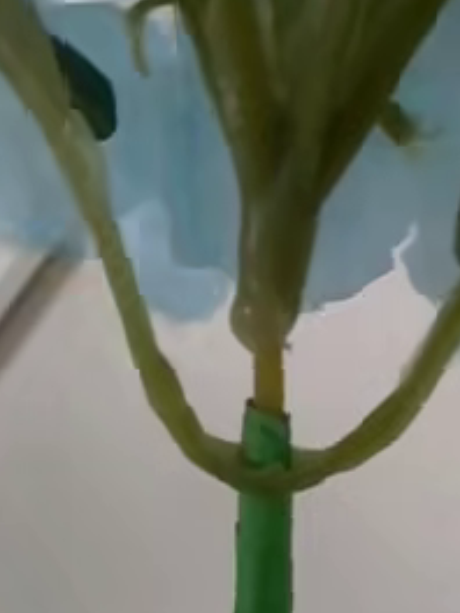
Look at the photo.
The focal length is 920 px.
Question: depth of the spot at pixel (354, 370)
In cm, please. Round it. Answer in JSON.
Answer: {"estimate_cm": 48}

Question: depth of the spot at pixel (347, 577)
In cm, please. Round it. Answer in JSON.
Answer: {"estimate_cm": 42}

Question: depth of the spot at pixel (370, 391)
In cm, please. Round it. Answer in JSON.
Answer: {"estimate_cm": 46}

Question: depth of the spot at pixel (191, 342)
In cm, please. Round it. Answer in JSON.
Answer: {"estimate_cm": 56}

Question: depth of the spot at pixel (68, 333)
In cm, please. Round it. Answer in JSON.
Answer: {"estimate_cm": 65}

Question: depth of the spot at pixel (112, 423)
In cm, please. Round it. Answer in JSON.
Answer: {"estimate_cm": 57}

